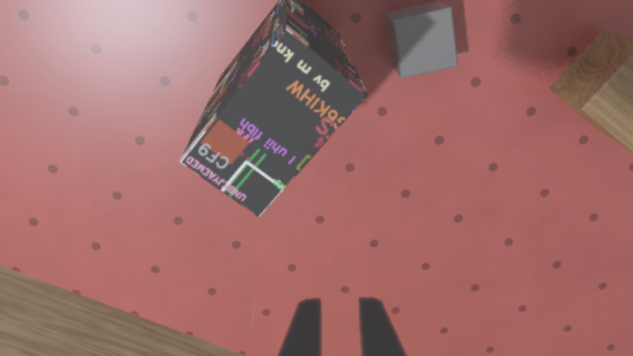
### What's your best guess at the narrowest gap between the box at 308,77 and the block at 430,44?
Approx. 30 millimetres.

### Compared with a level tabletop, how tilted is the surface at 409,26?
Approx. 0 degrees.

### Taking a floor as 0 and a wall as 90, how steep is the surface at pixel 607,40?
Approx. 90 degrees.

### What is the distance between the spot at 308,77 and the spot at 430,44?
Approx. 141 millimetres.

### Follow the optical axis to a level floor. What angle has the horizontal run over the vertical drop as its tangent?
Approx. 24 degrees.

